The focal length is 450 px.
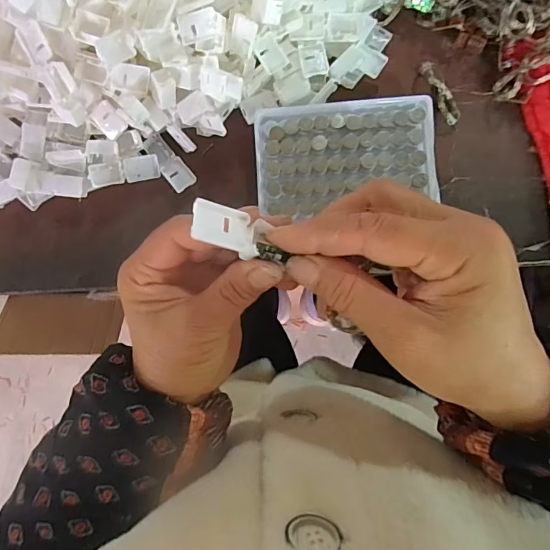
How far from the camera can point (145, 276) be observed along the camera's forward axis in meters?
0.233

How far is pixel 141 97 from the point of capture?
1.085 ft

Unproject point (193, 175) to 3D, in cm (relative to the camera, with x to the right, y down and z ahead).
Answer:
(-6.8, -8.3, 36.4)

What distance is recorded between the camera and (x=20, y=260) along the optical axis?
372 millimetres

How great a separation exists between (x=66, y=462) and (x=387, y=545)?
17.8 cm

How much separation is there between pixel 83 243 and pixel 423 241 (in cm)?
28.9

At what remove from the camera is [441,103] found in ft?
1.190

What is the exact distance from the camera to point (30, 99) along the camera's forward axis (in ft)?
1.099

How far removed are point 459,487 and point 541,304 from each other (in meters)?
0.791

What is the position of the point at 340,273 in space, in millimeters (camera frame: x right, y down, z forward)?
(28, -1, 203)

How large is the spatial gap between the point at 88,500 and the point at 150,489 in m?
0.038

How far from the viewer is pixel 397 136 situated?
33.6 cm

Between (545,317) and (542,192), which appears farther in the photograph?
(545,317)

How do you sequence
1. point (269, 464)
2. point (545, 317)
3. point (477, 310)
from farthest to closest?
point (545, 317) → point (269, 464) → point (477, 310)

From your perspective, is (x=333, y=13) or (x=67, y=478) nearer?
(x=67, y=478)

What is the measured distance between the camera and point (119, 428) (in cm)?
24.7

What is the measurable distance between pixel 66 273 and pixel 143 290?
176 millimetres

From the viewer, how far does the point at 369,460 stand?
0.808 feet

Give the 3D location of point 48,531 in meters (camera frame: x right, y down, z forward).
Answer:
(-0.136, 0.152, 0.269)

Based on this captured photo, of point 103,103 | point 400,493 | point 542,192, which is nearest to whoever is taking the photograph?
point 400,493

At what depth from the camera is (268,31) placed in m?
0.325

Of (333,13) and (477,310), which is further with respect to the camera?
(333,13)

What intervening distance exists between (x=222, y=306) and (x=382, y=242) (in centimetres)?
8.2
